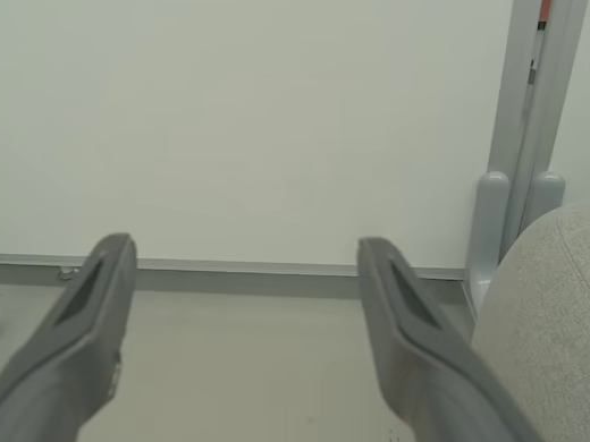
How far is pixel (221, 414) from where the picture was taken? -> 68.8 centimetres or so.
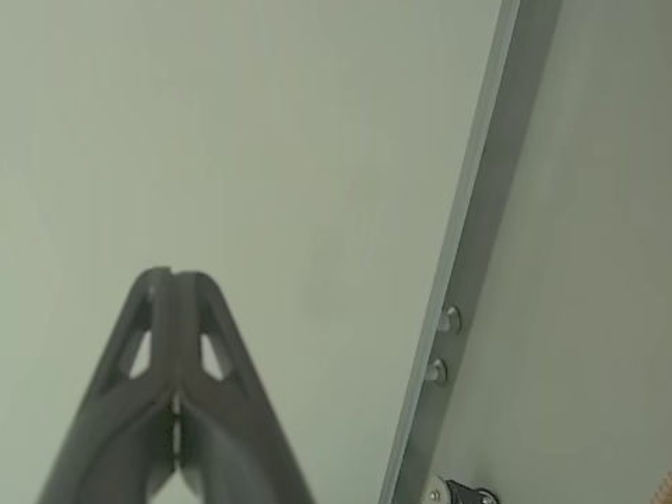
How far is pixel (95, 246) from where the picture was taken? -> 71.5 centimetres or so.
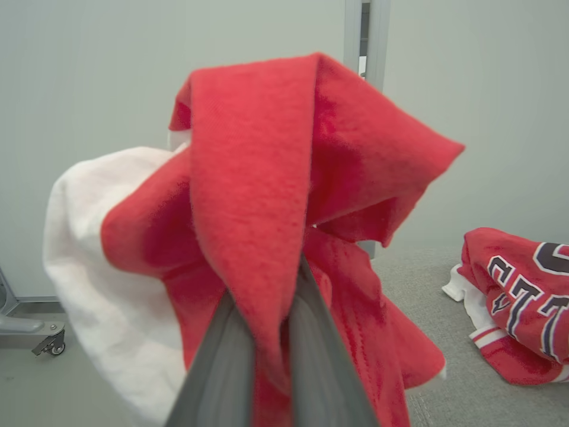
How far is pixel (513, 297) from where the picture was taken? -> 26.1 centimetres or so.
